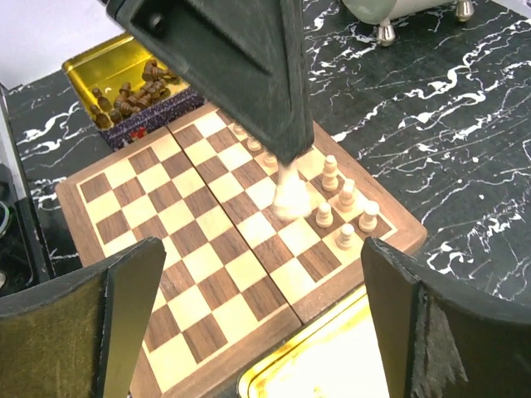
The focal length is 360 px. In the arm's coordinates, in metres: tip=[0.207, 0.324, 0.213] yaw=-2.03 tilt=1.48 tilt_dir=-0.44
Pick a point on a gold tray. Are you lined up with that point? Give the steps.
Gold tray: at (326, 364)
Spot straight below the gripper: (292, 339)
Offset right in the image ≈ 0.024 m
Offset up in the image ≈ -0.013 m
Image right, in the arm's axes = (cos(yaw), sin(yaw)) = (cos(-2.03), sin(-2.03)) = (-0.443, -0.896)
Image up, in the arm's axes = (-sin(yaw), cos(yaw)) = (0.896, -0.443)
Move = offset right · image right + offset up · image up = 0.024 · (-0.443, -0.896) + (-0.013) · (0.896, -0.443) = (-0.022, -0.016) m
Goal = tip + move = (0.207, 0.324) + (-0.022, -0.016) = (0.185, 0.308) m
Length of the move = √((-0.022)² + (-0.016)²) = 0.027 m
Lined up (within 0.02 m)? 0.027 ≥ 0.02, so no
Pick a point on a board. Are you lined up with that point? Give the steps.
Board: at (138, 196)
Spot straight below the gripper: (292, 339)
Offset right in the image ≈ -0.162 m
Offset up in the image ≈ 0.154 m
Image right, in the arm's axes = (cos(yaw), sin(yaw)) = (cos(-2.03), sin(-2.03)) = (-0.443, -0.896)
Image up, in the arm's axes = (-sin(yaw), cos(yaw)) = (0.896, -0.443)
Move = offset right · image right + offset up · image up = -0.162 · (-0.443, -0.896) + 0.154 · (0.896, -0.443) = (0.210, 0.077) m
Goal = tip + move = (0.207, 0.324) + (0.210, 0.077) = (0.417, 0.401) m
Length of the move = √(0.210² + 0.077²) = 0.224 m
Lined up (within 0.02 m)? 0.224 ≥ 0.02, so no
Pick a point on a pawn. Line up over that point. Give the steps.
Pawn: at (367, 219)
Spot straight below the gripper: (292, 339)
Offset right in the image ≈ 0.071 m
Offset up in the image ≈ 0.102 m
Image right, in the arm's axes = (cos(yaw), sin(yaw)) = (cos(-2.03), sin(-2.03)) = (-0.443, -0.896)
Image up, in the arm's axes = (-sin(yaw), cos(yaw)) = (0.896, -0.443)
Move = offset right · image right + offset up · image up = 0.071 · (-0.443, -0.896) + 0.102 · (0.896, -0.443) = (0.060, -0.109) m
Goal = tip + move = (0.207, 0.324) + (0.060, -0.109) = (0.267, 0.215) m
Length of the move = √(0.060² + (-0.109)²) = 0.124 m
Lined up before moving (within 0.02 m)? 0.124 ≥ 0.02, so no
